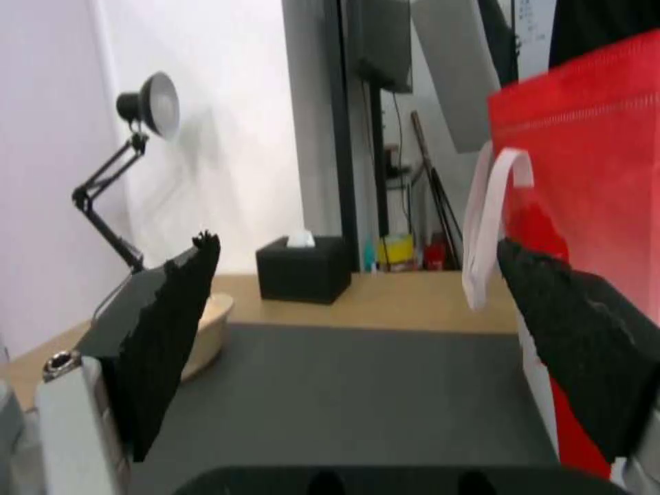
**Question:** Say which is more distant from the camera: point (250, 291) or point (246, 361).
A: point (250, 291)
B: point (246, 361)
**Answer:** A

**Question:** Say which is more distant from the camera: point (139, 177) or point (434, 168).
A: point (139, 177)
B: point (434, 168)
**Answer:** B

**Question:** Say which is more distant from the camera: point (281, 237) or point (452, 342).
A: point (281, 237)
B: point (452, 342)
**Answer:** A

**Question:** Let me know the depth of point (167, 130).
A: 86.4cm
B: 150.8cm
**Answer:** A

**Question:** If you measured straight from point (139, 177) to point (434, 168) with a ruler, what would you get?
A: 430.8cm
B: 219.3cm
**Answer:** B

